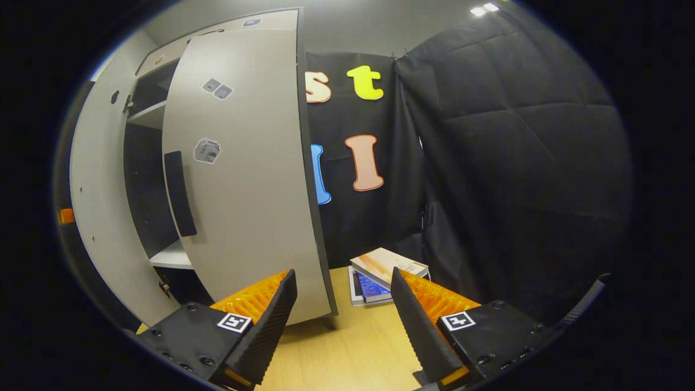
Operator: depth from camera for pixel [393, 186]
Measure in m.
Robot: The depth of pixel [393, 186] is 0.999 meters.
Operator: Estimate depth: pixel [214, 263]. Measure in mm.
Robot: From the lens, pixel [214, 263] is about 260 millimeters away.
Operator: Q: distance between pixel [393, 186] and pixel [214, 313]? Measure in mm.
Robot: The actual distance between pixel [393, 186] and pixel [214, 313] is close to 996 millimeters.
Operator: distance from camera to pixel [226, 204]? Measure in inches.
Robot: The camera is separated from pixel [226, 204] by 10.2 inches.
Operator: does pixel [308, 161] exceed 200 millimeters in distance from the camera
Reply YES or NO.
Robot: YES
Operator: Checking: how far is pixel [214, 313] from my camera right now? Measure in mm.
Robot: In camera coordinates, pixel [214, 313] has a depth of 59 millimeters.
